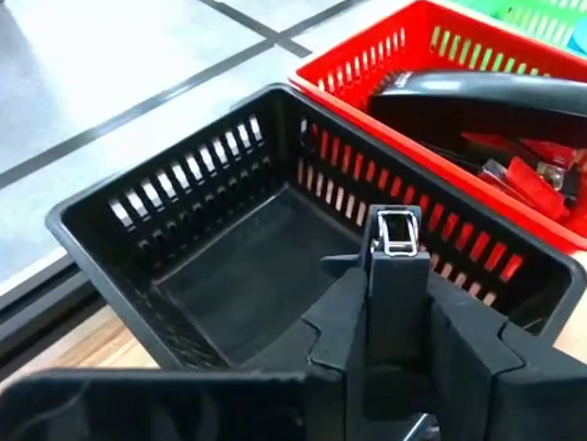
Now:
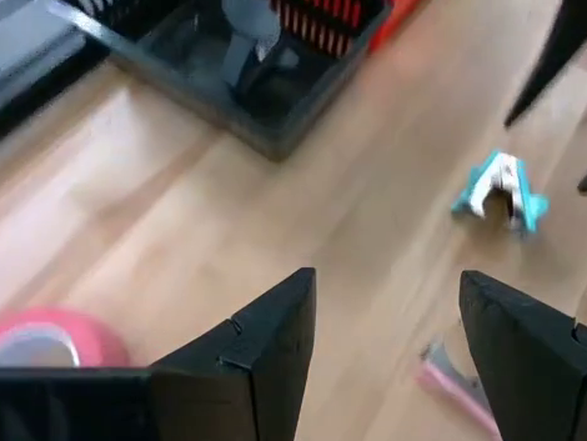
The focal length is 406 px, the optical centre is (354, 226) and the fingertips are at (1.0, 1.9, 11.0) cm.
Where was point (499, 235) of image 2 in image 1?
out of view
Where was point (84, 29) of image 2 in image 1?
[81, 273]
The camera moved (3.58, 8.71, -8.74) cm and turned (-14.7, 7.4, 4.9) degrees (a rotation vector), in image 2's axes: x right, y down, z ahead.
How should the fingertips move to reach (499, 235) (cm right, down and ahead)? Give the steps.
Match in image 1: out of view, so can't triangulate
Estimated depth: about 23.4 cm
Right of the camera = (x - centre x) * depth / focal length = (499 - 354) * 23.4 / 406 = 8.4 cm
Down from the camera = (y - centre y) * depth / focal length = (235 - 226) * 23.4 / 406 = 0.5 cm
Offset = (right, down, depth) - fingertips = (8.4, 0.5, 23.4) - (1.0, 1.9, 11.0) = (7.4, -1.4, 12.4) cm
If I closed now, would that point be between the fingertips? no
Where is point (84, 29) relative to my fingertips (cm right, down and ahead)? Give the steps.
Match in image 1: (81, 273)
Lens distortion: small
Corrected for the turn = (81, 273) rotated by (14.7, -7.4, -4.9) degrees = (0, 196)
Shift in y = 196 - 29 = 167 px
Pixels from centre = 196 - 226 = -30 px
Depth = (focal length * move down - pixels from centre * move ahead) / shift = (406 * 8.71 - (-30) * (-8.74)) / 167 = (3536.26 - 262.2) / 167 = 3274.06 / 167 = 19.6 cm
Right of the camera: about -13.2 cm
Down from the camera: about -9.7 cm
Offset = (right, down, depth) - fingertips = (-13.2, -9.7, 19.6) - (1.0, 1.9, 11.0) = (-14.2, -11.6, 8.6) cm
If I closed now, would that point be between the fingertips? no
